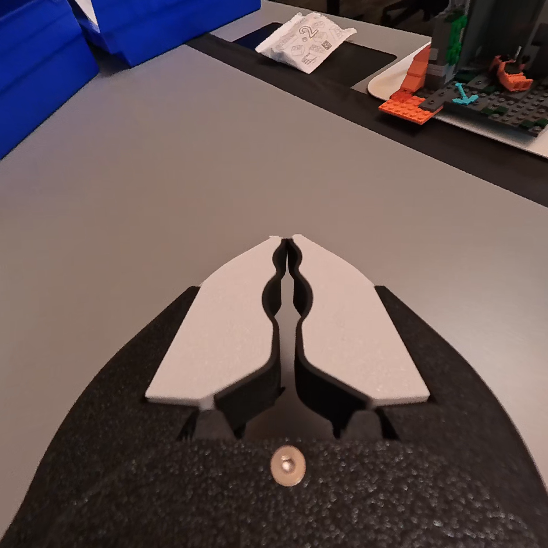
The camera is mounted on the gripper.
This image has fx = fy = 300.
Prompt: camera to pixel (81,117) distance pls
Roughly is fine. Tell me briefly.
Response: Roughly 40cm.

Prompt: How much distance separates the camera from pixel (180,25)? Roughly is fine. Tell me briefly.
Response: Maybe 46cm.

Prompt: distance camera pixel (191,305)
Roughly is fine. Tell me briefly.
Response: About 9cm.

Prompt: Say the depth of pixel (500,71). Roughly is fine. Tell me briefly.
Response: It's 24cm away.

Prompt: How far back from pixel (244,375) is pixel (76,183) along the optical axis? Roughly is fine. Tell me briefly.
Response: Pixel (76,183) sits 25cm further back.

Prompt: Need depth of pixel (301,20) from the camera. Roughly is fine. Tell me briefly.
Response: Around 39cm.

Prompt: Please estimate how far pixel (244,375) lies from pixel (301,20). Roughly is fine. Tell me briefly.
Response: The distance is about 50cm.

